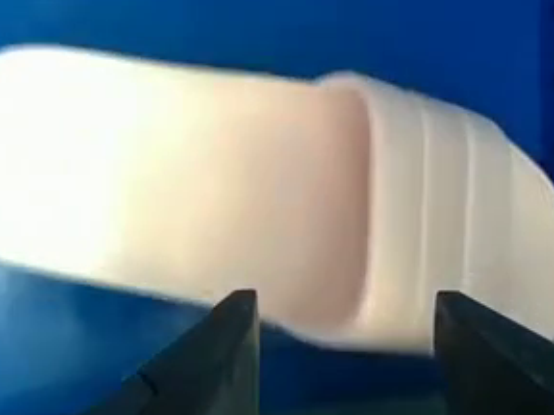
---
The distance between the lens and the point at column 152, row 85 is 218 millimetres.
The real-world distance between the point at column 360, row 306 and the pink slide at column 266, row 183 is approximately 55 millimetres.
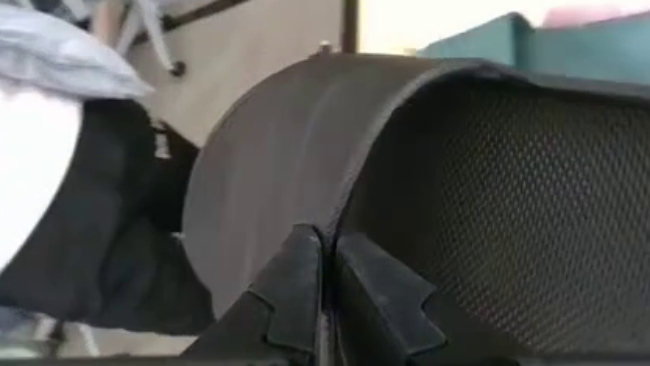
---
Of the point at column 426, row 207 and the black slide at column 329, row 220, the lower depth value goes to the black slide at column 329, row 220.
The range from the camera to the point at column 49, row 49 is 618 millimetres.
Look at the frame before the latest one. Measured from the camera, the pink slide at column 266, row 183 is 224 millimetres away.
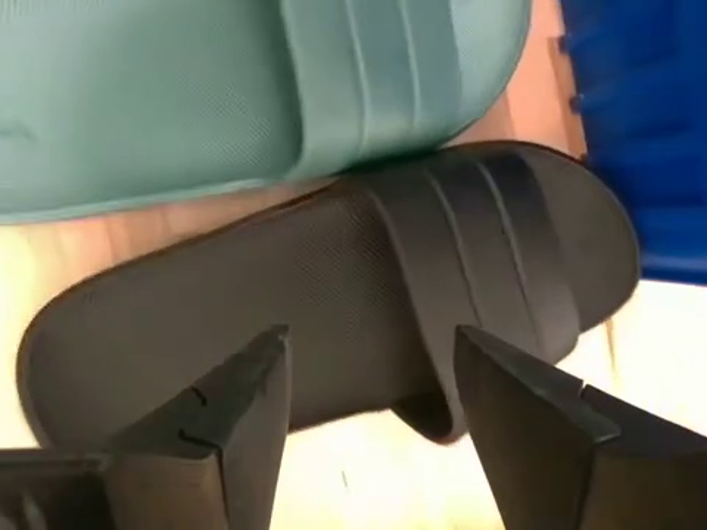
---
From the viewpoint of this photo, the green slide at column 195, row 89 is 189 millimetres away.
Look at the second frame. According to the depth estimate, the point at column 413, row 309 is 70 millimetres from the camera.
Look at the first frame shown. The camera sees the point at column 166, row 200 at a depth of 217 millimetres.
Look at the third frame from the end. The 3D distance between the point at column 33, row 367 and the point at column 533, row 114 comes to 231 millimetres.
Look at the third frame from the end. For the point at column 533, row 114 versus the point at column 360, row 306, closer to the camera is the point at column 360, row 306.
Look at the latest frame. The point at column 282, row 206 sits 207 millimetres from the camera.
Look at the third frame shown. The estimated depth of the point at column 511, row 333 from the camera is 189 millimetres.
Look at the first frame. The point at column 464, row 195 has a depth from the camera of 219 millimetres.
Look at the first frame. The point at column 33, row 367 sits 225 millimetres from the camera.
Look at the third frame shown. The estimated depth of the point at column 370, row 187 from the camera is 185 millimetres.
